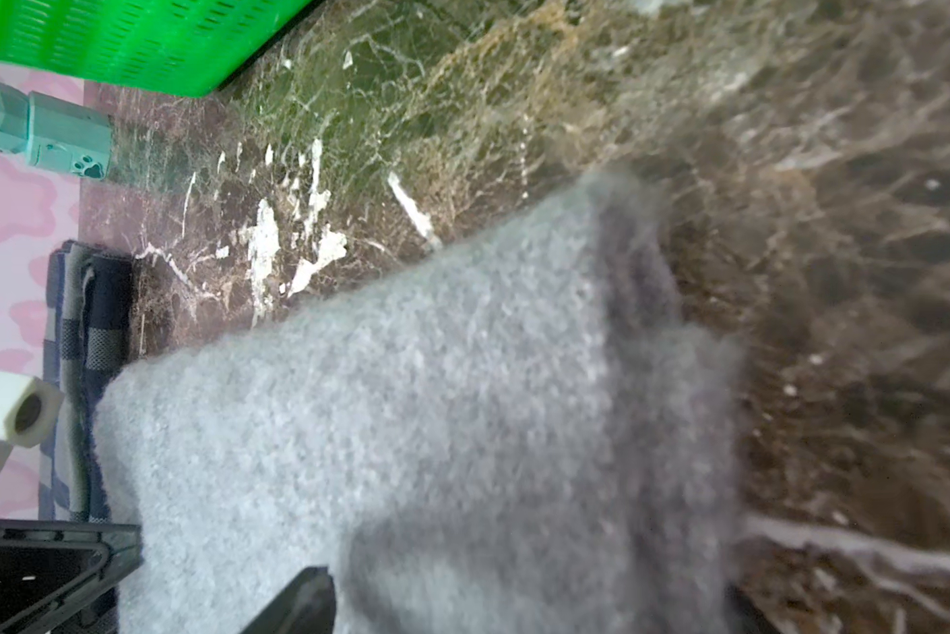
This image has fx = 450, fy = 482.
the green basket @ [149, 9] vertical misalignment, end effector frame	116 millimetres up.
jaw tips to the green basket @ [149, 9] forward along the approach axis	150 millimetres.
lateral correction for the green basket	Left.
